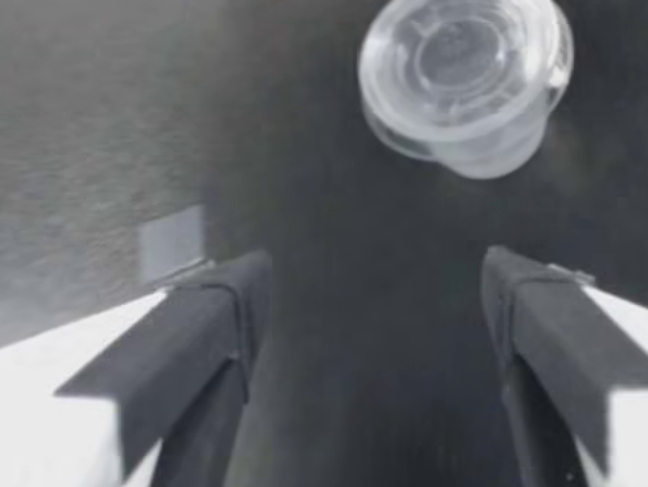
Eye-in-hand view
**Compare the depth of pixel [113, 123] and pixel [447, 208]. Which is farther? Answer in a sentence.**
It's pixel [113, 123].

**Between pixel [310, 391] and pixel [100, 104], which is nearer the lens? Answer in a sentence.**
Pixel [310, 391] sits closer.

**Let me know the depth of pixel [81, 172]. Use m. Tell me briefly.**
Estimated at 0.252 meters.

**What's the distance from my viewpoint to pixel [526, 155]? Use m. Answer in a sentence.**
It's roughly 0.198 meters from the lens.

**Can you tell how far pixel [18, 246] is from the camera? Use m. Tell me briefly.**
Maybe 0.249 meters.

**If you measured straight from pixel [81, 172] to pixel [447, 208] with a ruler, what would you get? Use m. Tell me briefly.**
About 0.111 meters, straight-line.

